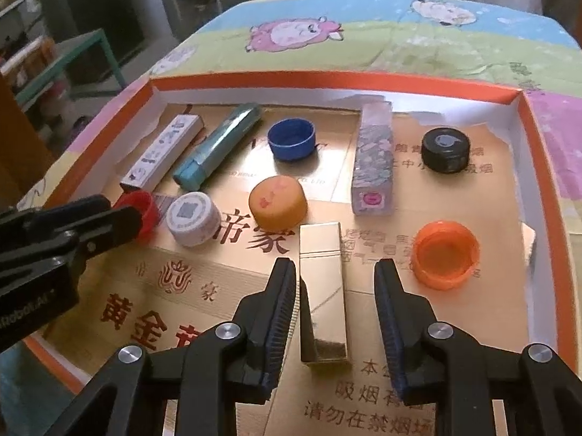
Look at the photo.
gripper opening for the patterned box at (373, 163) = 2.0cm
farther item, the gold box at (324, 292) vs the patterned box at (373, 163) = the patterned box
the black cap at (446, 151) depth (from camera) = 17.9cm
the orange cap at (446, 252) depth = 13.9cm
